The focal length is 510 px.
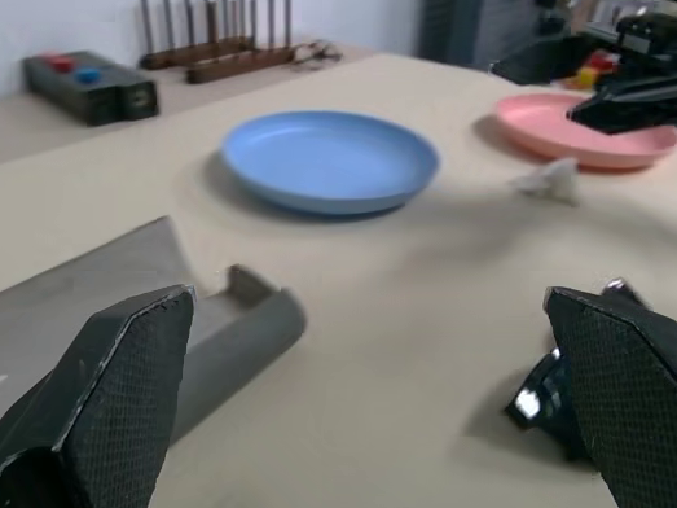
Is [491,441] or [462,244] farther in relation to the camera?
[462,244]

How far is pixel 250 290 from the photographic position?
289 millimetres

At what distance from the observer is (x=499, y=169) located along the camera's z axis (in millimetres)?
499

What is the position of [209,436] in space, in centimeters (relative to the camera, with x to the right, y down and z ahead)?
(-5.8, 8.2, 22.6)

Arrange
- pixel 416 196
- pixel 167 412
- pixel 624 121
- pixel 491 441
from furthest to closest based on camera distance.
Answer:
pixel 416 196 > pixel 624 121 > pixel 491 441 > pixel 167 412

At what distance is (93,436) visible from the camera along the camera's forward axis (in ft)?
0.202

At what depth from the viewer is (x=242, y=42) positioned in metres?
0.859

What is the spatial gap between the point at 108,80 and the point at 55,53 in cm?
15.0

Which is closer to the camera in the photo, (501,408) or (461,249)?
(501,408)

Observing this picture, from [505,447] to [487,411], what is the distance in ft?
0.067

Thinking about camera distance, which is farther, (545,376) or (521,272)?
(521,272)

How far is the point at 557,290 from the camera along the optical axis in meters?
0.101

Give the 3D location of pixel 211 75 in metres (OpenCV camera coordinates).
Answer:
(-0.180, -0.255, 0.719)

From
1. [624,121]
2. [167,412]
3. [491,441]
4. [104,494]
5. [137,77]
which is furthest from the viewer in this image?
[137,77]

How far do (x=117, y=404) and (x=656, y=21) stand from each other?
37.6 centimetres

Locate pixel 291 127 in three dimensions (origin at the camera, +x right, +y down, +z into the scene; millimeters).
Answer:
(-48, -131, 525)

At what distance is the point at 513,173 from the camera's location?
19.37 inches

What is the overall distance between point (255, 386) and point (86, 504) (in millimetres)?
195

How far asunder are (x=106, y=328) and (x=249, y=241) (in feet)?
0.943

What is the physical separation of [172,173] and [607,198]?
1.271 ft

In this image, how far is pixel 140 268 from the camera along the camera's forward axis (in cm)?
31.5

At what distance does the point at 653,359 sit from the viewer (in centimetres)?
7.1

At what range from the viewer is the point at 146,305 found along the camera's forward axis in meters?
0.083
